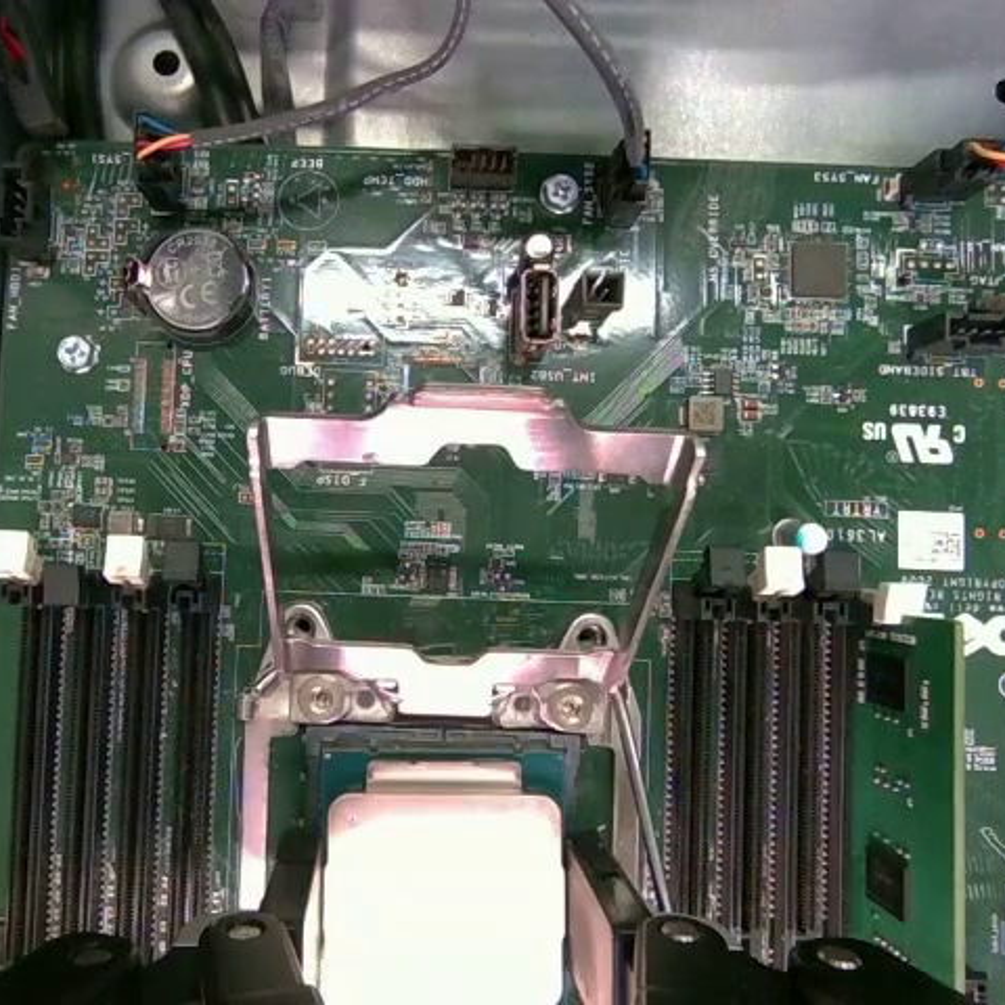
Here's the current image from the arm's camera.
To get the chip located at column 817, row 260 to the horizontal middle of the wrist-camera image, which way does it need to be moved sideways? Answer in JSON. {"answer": "left"}
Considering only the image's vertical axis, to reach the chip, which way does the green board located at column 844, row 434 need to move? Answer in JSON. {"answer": "up"}
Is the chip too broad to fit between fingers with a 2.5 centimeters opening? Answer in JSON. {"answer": false}
